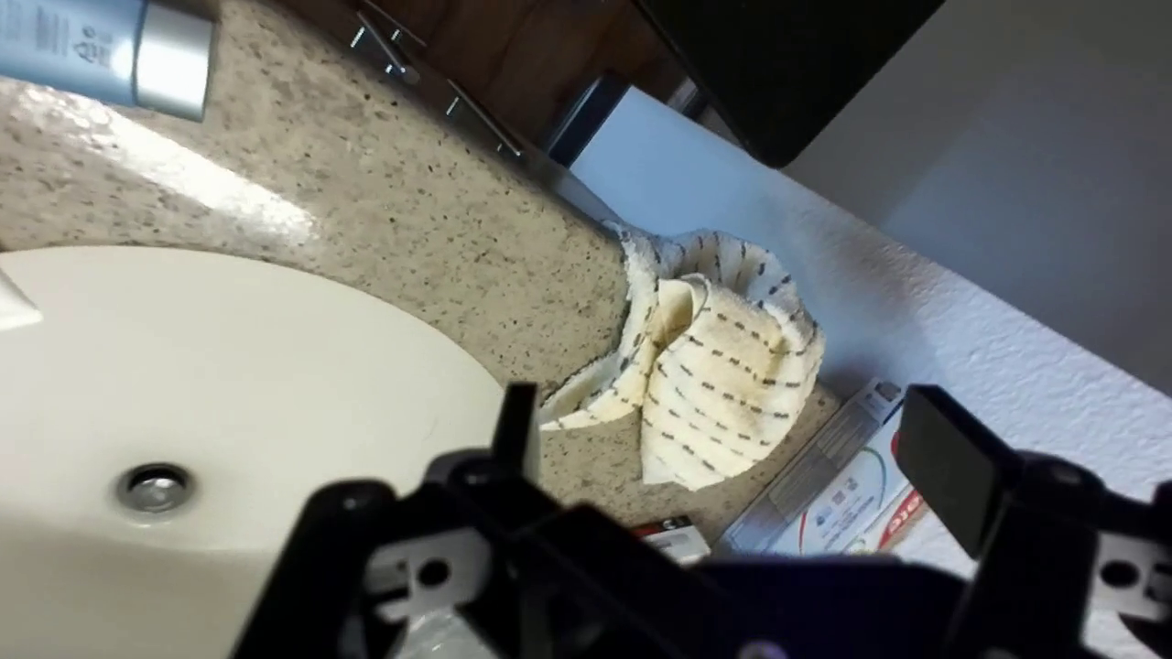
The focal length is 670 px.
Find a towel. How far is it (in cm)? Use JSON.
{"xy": [714, 362], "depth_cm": 42.4}
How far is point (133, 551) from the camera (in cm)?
41.4
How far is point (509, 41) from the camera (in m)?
1.243
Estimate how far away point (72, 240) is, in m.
0.298
